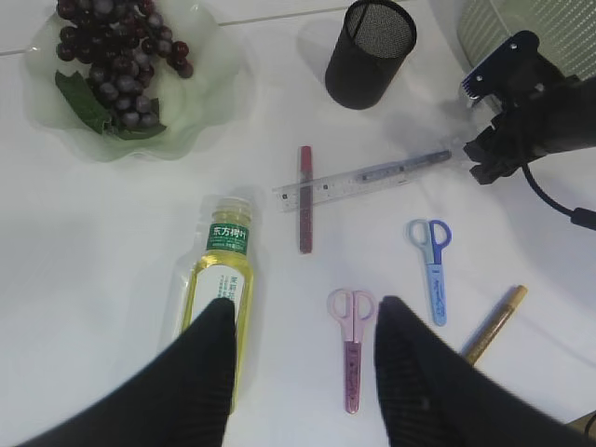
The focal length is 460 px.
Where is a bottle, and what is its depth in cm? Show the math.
Location: (222, 274)
Edge pixels: (188, 292), (251, 301)
Apparent size = √((251 − 188)² + (301 − 292)²) = 64 px
True size ≈ 5.9 cm
Depth = focal length × true size ÷ apparent size = 460 × 5.9 ÷ 64 = 42.4 cm
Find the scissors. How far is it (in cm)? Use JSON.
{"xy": [352, 323], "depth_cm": 49.6}
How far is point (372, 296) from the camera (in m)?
0.509
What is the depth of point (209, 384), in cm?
9.1
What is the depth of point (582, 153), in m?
0.626
